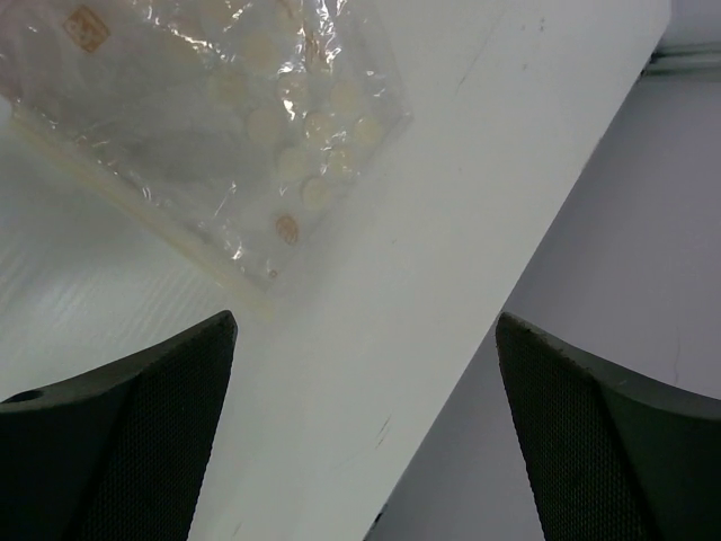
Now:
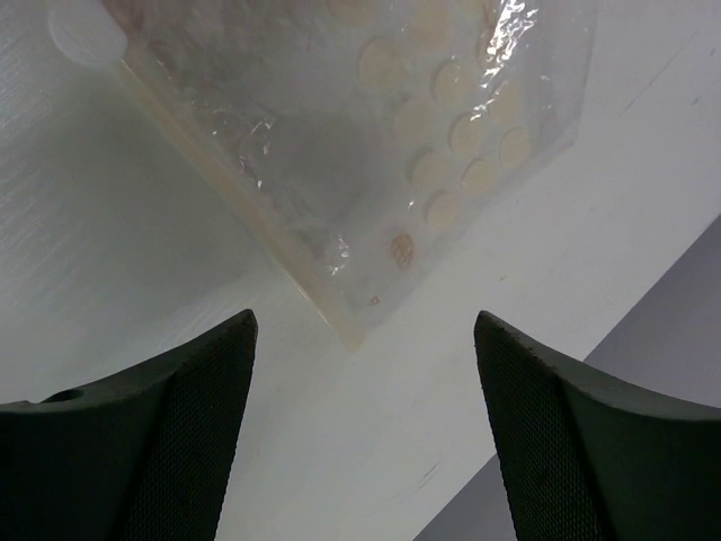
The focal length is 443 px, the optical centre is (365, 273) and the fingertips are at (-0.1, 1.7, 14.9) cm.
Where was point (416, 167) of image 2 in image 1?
[280, 160]
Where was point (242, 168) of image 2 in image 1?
[127, 183]
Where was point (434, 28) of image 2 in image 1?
[260, 52]
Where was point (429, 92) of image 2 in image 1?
[272, 100]
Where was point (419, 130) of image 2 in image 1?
[272, 131]
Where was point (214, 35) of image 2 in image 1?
[81, 90]
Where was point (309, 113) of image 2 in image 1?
[172, 133]
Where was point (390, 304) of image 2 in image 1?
[290, 276]
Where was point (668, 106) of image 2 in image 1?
[498, 75]
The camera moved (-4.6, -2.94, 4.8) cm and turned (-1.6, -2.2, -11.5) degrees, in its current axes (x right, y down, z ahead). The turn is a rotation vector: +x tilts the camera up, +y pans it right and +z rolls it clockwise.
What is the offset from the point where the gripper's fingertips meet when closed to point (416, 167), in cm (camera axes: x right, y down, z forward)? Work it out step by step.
Same point in image 1: (280, 160)
Lens distortion: small
Without the rotation = (280, 160) rotated by (1.6, 2.2, 11.5) degrees = (322, 134)
Parallax in x = 322 - 416 = -94 px
Pixels from centre = 322 - 365 = -43 px
Depth = (focal length · move right - pixels from centre · move ahead) / parallax = (443 · (-4.6) - (-43) · 4.8) / (-94) = (-2037.8 - (-206.4)) / (-94) = -1831.4 / (-94) = 19.5 cm
Right of the camera = (x - centre x) · depth / focal length = (416 - 365) · 19.5 / 443 = 2.2 cm
Down from the camera = (y - centre y) · depth / focal length = (167 - 273) · 19.5 / 443 = -4.7 cm
Offset = (right, down, depth) - fingertips = (2.2, -4.7, 19.5) - (-0.1, 1.7, 14.9) = (2.3, -6.4, 4.6) cm
Between the fingers? no
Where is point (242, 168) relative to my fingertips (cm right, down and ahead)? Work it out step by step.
Same point in image 1: (127, 183)
Lens distortion: small
Without the rotation = (127, 183) rotated by (1.6, 2.2, 11.5) degrees = (170, 128)
Parallax in x = 170 - 242 = -72 px
Pixels from centre = 170 - 365 = -195 px
Depth = (focal length · move right - pixels from centre · move ahead) / parallax = (443 · (-4.6) - (-195) · 4.8) / (-72) = (-2037.8 - (-936)) / (-72) = -1101.8 / (-72) = 15.3 cm
Right of the camera = (x - centre x) · depth / focal length = (242 - 365) · 15.3 / 443 = -4.2 cm
Down from the camera = (y - centre y) · depth / focal length = (168 - 273) · 15.3 / 443 = -3.6 cm
Offset = (right, down, depth) - fingertips = (-4.2, -3.6, 15.3) - (-0.1, 1.7, 14.9) = (-4.1, -5.3, 0.4) cm
Between the fingers? no
